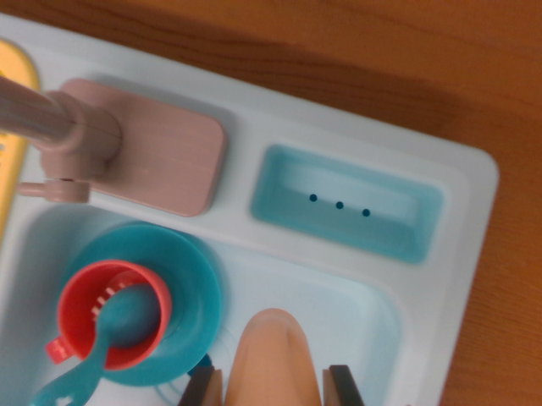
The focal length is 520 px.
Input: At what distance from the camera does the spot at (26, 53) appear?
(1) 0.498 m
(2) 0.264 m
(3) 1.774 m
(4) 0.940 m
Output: 2
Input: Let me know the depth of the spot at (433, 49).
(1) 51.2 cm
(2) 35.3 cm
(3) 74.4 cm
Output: 2
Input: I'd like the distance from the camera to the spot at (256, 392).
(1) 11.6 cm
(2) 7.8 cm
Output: 1
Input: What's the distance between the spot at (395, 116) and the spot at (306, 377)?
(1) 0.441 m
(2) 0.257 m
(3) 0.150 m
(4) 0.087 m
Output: 2
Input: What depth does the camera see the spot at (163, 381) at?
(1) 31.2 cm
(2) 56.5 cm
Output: 1
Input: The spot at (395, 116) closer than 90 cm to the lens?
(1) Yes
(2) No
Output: 1
